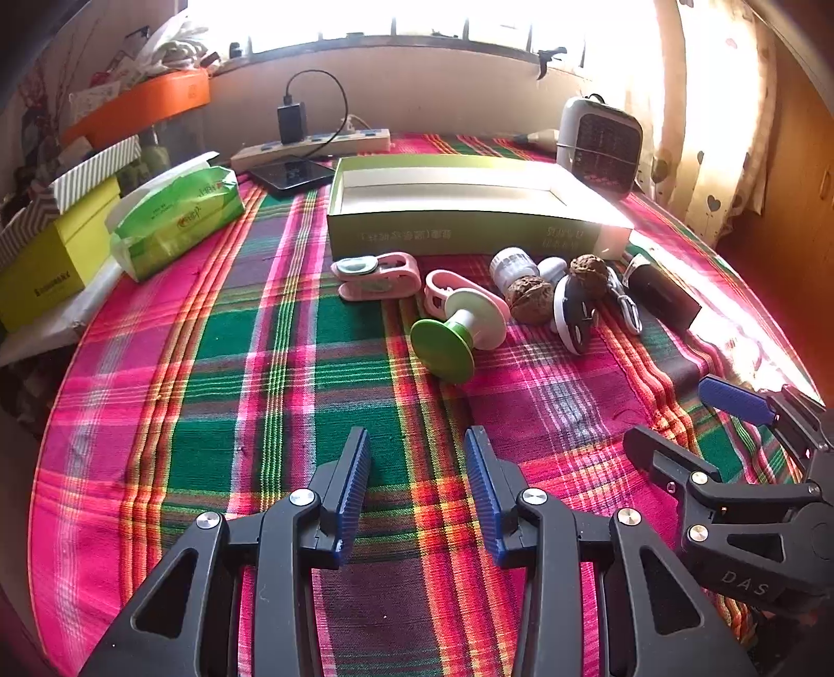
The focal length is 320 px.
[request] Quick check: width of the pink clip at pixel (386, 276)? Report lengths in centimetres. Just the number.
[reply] 2.5
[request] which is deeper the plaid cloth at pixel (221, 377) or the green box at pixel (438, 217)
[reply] green box
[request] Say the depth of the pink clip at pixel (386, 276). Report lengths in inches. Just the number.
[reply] 6.8
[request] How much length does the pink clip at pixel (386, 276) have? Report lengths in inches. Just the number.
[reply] 1.7
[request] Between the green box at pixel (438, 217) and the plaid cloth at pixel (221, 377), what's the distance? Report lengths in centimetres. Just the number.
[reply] 16.0
